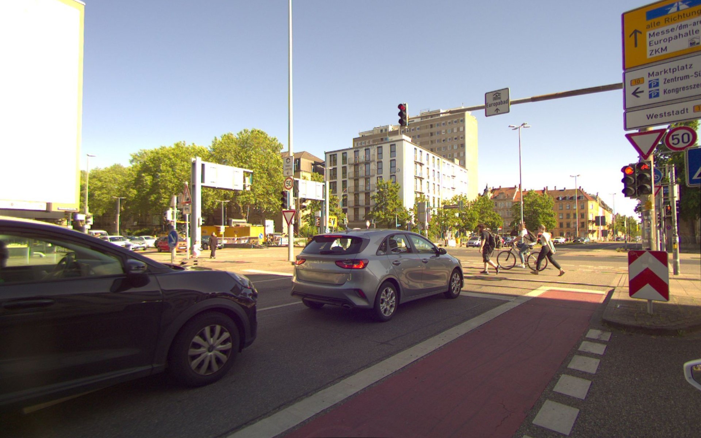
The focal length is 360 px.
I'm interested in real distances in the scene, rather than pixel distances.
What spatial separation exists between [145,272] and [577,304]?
7100 mm

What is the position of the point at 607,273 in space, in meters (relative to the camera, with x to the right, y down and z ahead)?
(8.47, 1.67, 11.96)

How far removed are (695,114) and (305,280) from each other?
9864 millimetres

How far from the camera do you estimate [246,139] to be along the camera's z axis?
64.4 meters

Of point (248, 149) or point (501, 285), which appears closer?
point (501, 285)

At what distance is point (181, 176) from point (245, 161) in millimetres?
20440

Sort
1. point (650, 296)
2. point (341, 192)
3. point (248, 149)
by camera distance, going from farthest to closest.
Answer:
1. point (341, 192)
2. point (248, 149)
3. point (650, 296)

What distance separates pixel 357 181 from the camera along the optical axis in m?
70.9

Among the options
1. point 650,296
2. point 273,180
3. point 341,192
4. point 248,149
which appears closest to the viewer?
point 650,296

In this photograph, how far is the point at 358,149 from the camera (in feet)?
233

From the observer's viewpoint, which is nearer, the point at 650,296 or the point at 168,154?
the point at 650,296

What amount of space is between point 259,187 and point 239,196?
12.3ft

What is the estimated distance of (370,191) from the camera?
227 feet

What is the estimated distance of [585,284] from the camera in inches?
371

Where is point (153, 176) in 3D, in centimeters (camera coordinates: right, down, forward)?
(-4189, -905, 7526)

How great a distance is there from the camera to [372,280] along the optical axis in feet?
18.3

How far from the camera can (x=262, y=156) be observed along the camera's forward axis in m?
63.1

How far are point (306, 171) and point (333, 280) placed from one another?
71.4m

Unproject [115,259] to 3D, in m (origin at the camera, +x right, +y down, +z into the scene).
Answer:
(-1.98, 0.30, 3.00)

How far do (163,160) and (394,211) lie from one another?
50287 millimetres

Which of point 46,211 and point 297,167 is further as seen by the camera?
point 297,167

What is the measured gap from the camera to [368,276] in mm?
5517

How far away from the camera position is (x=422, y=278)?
668 centimetres
